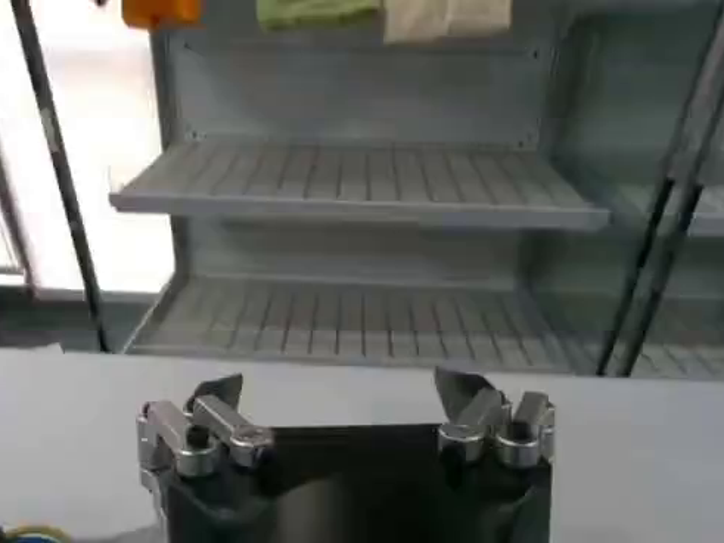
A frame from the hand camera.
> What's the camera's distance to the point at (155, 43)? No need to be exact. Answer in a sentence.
The distance from the camera to the point at (155, 43) comes out to 1.10 m.
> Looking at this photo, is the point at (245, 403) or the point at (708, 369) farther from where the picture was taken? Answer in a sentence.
Of the two, the point at (245, 403) and the point at (708, 369), the farther is the point at (708, 369).
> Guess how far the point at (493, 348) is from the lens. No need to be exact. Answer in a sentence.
The camera is separated from the point at (493, 348) by 1.12 m.
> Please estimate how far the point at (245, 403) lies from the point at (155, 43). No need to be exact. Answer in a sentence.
A straight line from the point at (245, 403) to the point at (155, 43) would be 1.06 m long.
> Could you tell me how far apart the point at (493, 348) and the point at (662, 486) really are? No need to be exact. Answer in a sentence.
A string stretched from the point at (493, 348) to the point at (662, 486) would measure 0.83 m.
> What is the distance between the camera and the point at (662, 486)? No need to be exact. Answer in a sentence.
The estimated depth of the point at (662, 486) from the camera is 0.30 m.
